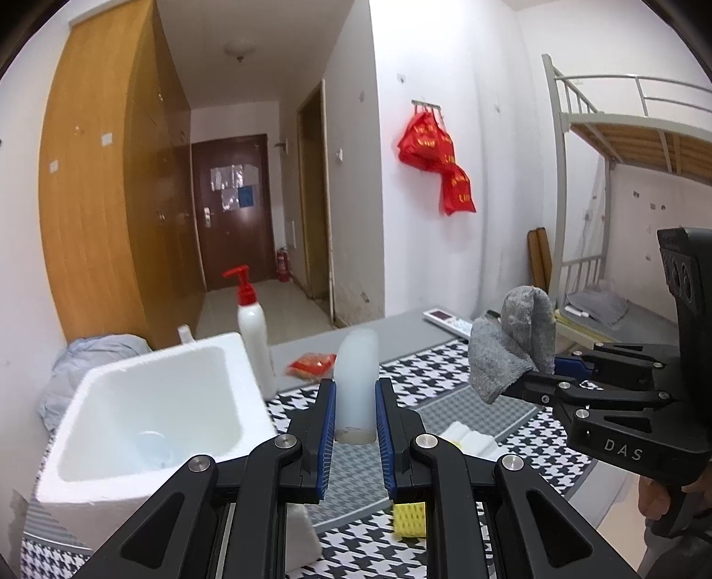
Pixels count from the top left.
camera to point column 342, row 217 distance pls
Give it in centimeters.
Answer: 188.6
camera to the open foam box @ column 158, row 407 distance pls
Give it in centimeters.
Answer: 21.4
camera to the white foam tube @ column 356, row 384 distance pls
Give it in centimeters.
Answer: 11.7
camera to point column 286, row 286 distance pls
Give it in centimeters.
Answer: 350.9
